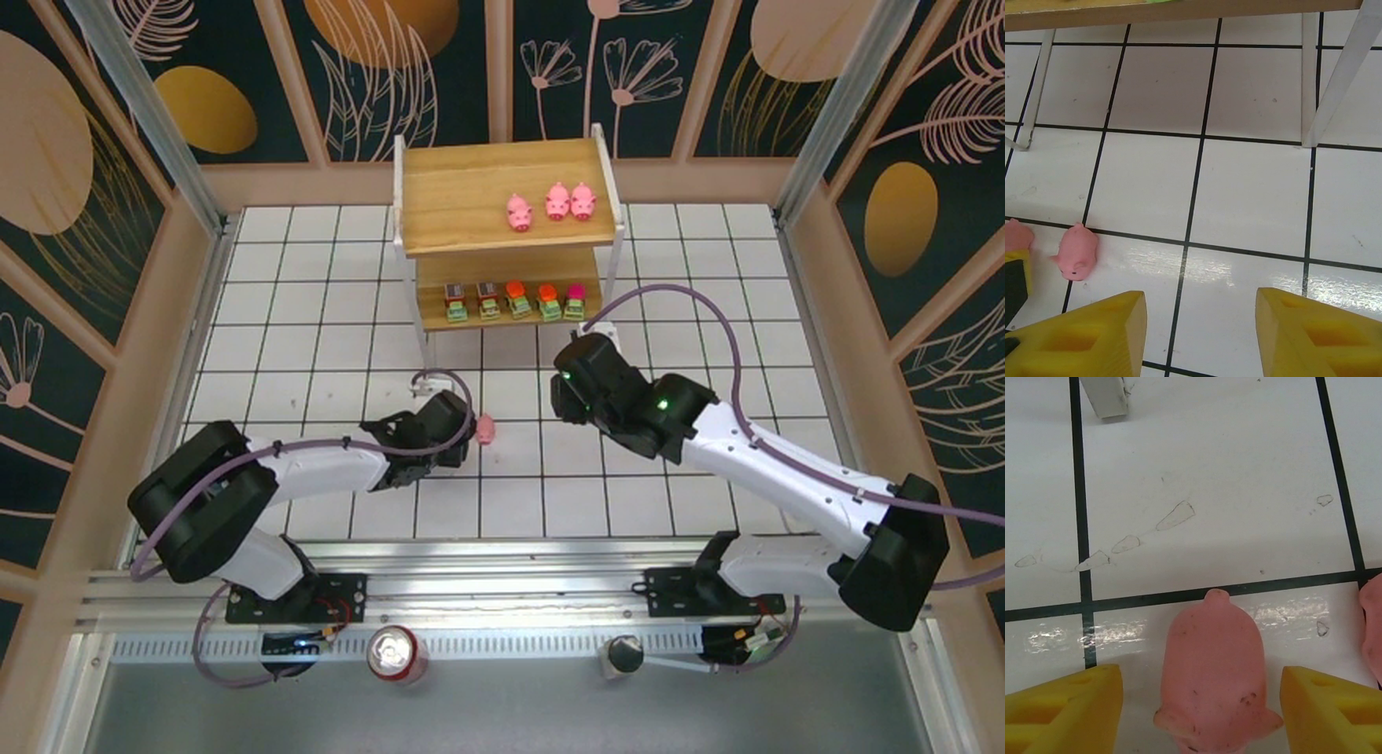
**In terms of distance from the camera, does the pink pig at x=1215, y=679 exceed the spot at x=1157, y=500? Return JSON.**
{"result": false}

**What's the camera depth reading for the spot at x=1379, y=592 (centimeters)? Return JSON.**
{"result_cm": 9.7}

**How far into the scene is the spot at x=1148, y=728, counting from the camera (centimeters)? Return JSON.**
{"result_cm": 10.3}

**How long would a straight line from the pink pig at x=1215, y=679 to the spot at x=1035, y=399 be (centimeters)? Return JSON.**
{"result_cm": 12.4}

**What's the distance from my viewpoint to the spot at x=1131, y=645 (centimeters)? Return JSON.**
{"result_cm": 10.7}

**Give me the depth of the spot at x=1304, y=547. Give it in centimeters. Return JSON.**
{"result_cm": 11.5}

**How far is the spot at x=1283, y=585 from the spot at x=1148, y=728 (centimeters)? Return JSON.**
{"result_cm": 6.8}

